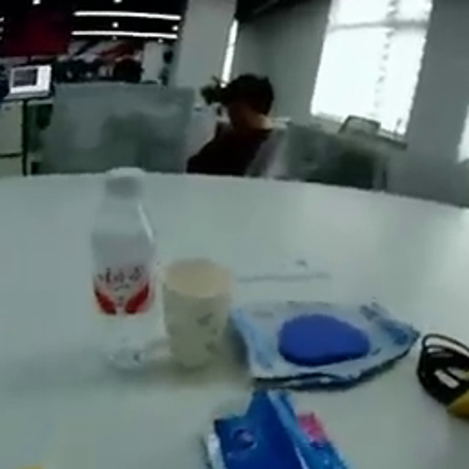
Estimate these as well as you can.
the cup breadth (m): 0.06
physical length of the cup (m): 0.10
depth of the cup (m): 0.34
